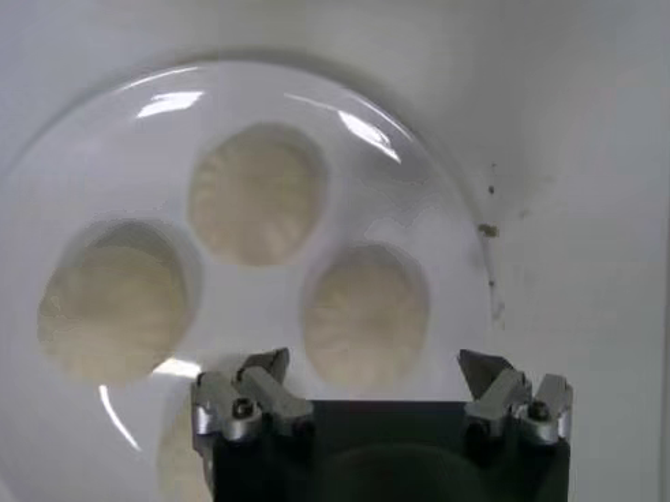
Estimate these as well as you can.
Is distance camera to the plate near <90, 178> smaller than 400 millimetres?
Yes
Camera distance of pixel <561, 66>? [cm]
31.4 centimetres
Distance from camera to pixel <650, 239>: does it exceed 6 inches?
Yes
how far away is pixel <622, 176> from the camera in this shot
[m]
0.316 metres
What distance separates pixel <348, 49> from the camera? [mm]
300 millimetres
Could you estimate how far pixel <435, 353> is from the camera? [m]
0.295 metres
